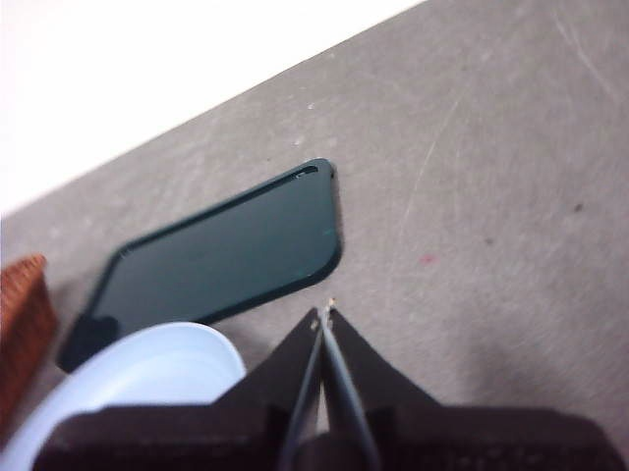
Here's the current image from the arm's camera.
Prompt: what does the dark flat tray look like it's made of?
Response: it looks like it's made of plastic.

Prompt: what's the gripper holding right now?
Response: nothing, it looks empty

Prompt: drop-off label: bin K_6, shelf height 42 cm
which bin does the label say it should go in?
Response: bin K_6

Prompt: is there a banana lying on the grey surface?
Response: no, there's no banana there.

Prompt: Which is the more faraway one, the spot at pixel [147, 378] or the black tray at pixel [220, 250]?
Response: the black tray

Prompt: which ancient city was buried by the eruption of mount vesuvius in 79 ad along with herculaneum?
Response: pompeii

